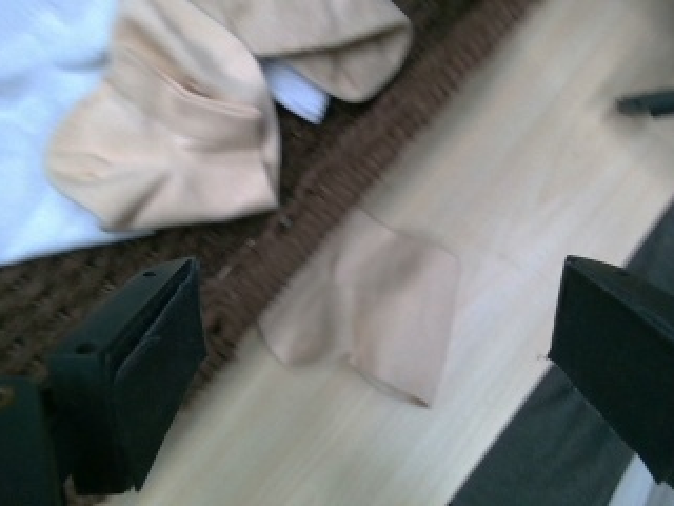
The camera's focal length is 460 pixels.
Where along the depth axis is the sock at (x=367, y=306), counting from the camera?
About 260 mm from the camera.

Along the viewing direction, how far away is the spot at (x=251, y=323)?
I'd say 144 mm.

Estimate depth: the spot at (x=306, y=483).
255 mm or so.

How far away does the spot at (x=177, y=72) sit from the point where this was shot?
Around 205 mm.

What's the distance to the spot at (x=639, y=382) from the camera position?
That's 73 mm.

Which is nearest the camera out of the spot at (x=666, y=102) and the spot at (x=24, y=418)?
Closer: the spot at (x=24, y=418)

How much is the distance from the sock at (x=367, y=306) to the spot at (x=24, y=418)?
Looks like 211 mm.

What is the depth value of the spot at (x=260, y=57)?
I'd estimate 224 mm.

